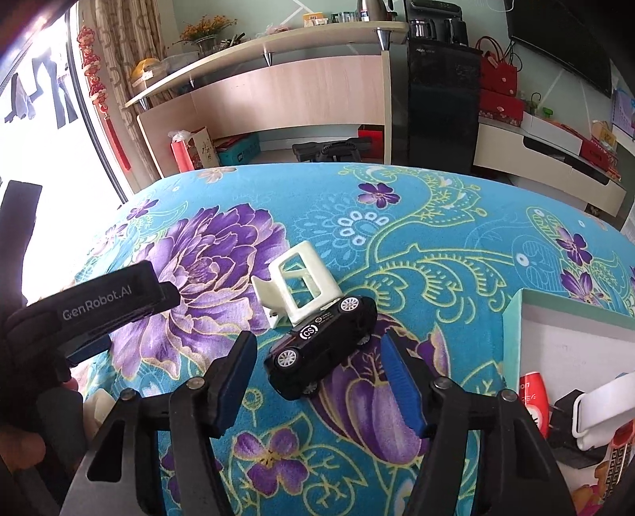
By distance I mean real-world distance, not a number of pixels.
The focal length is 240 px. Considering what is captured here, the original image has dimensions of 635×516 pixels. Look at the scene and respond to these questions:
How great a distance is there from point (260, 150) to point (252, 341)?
5.699ft

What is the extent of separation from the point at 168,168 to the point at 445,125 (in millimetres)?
1467

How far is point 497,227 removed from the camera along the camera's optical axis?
0.613 feet

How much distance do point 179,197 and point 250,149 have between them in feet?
4.444

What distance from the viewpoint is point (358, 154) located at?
0.935 metres

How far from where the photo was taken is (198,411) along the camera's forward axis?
0.063m

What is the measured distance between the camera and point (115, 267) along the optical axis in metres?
0.226

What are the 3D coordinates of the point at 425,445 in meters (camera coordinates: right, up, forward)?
(0.059, -0.093, 0.097)

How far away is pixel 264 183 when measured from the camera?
0.290 m

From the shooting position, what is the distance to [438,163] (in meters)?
0.973

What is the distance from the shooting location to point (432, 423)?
59mm

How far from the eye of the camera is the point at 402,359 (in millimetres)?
92

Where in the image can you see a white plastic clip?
(298, 289)

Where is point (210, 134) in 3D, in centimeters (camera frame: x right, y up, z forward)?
(-71.2, 93.2, 133.4)

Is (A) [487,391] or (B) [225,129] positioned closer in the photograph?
(A) [487,391]

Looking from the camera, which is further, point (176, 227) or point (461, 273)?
point (176, 227)

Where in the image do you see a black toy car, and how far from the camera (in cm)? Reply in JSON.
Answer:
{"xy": [321, 345], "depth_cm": 12.1}

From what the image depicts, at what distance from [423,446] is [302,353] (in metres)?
0.086

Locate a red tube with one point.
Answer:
(532, 401)

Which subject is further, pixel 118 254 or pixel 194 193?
pixel 194 193
